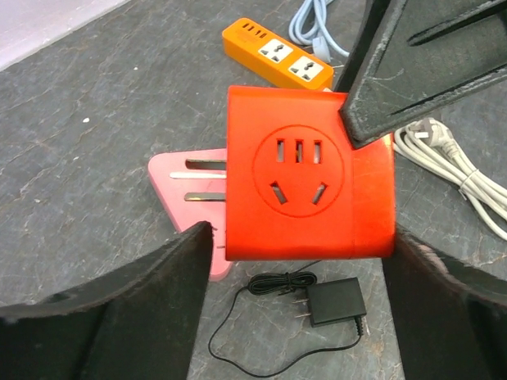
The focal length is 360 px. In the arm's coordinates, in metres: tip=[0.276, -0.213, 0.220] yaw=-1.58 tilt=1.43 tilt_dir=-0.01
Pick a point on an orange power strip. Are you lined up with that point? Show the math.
Orange power strip: pixel (280, 62)
Going straight down, the gripper lands at: (295, 228)
Gap right in the image: about -0.018 m
Gap up in the image: about 0.305 m
Image right, in the arm's axes = (cos(yaw), sin(yaw)) = (cos(-1.58), sin(-1.58)) = (-0.009, -1.000)
Image up, in the arm's axes = (-sin(yaw), cos(yaw)) = (1.000, -0.009)
Move = gap right * image right + gap up * image up = -0.018 * (-0.009, -1.000) + 0.305 * (1.000, -0.009) = (0.305, 0.015) m
Target = tip + move = (0.276, -0.213) + (0.305, 0.015) = (0.581, -0.198) m
Distance to move = sqrt(0.305^2 + 0.015^2) = 0.305 m
Lined up (within 0.02 m)? 0.305 >= 0.02, so no
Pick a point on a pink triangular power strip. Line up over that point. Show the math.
Pink triangular power strip: pixel (188, 212)
Going straight down, the gripper lands at: (295, 228)
Gap right in the image: about -0.098 m
Gap up in the image: about 0.089 m
Image right, in the arm's axes = (cos(yaw), sin(yaw)) = (cos(-1.58), sin(-1.58)) = (-0.009, -1.000)
Image up, in the arm's axes = (-sin(yaw), cos(yaw)) = (1.000, -0.009)
Move = gap right * image right + gap up * image up = -0.098 * (-0.009, -1.000) + 0.089 * (1.000, -0.009) = (0.090, 0.097) m
Target = tip + move = (0.276, -0.213) + (0.090, 0.097) = (0.366, -0.116) m
Distance to move = sqrt(0.090^2 + 0.097^2) = 0.132 m
Lined up already (within 0.02 m)? 0.132 >= 0.02, so no
